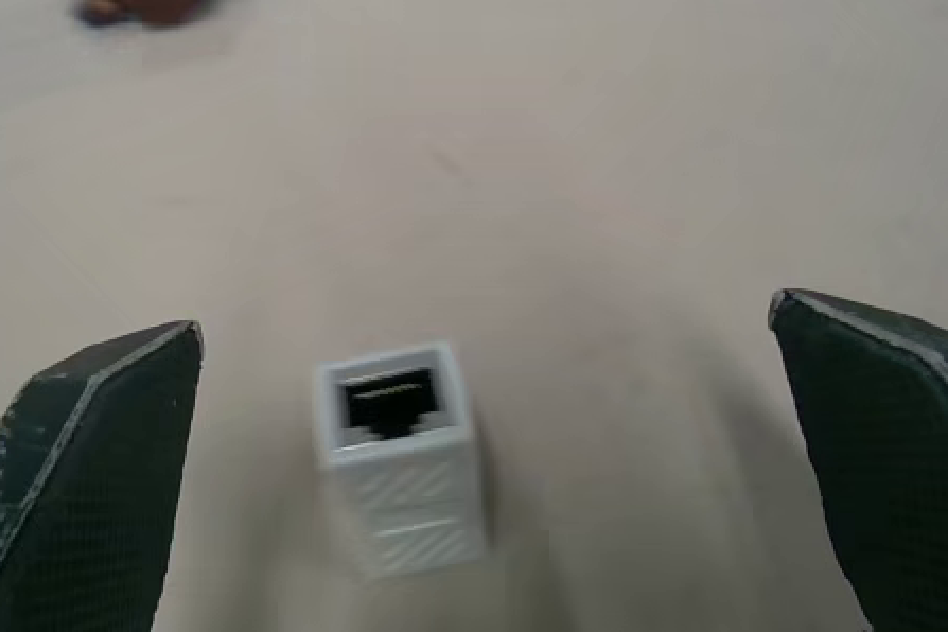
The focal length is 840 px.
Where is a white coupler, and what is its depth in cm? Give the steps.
Pixel: (401, 454)
Opposite edges: (330, 476), (480, 448)
Span in pixels = sqrt((480 - 330)^2 + (476 - 448)^2) = 153 px
Actual span: about 2.0 cm
Depth = focal length * actual span / span in pixels = 840 * 2.0 / 153 = 11.0 cm
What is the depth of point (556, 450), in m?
0.135
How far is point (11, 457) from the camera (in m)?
0.066
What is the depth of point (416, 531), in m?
0.121
